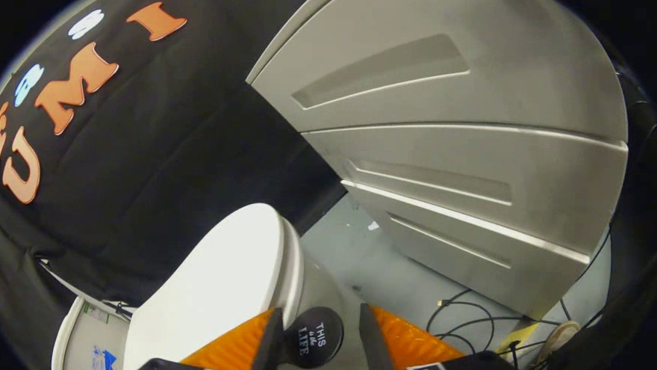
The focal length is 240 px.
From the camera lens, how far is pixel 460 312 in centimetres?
31.9

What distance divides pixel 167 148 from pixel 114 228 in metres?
0.475

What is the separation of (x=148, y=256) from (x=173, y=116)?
0.720m

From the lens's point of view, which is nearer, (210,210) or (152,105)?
(152,105)

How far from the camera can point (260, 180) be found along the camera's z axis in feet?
3.312

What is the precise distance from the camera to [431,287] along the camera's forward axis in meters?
0.414

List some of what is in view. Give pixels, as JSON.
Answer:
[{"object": "round black knob", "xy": [313, 338]}, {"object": "grey floor", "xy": [387, 272]}, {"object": "white toilet lid", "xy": [215, 286]}, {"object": "grey panelled wall", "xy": [454, 122]}, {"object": "tank", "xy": [83, 354]}]

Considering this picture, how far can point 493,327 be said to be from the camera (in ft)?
0.840

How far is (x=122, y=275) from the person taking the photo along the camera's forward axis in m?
0.798

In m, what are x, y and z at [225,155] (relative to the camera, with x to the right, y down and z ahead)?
(-0.399, -0.144, 0.898)

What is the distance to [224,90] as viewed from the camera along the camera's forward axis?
80.2cm

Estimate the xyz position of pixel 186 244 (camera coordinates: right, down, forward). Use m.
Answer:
(-0.650, 0.294, 0.951)

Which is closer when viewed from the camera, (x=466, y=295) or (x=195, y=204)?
(x=466, y=295)

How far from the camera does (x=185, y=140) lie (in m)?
0.802

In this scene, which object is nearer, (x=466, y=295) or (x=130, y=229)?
(x=466, y=295)

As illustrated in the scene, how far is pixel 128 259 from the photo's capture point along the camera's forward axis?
804mm

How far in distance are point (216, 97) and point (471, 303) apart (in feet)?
3.340

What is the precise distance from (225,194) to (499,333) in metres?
1.031
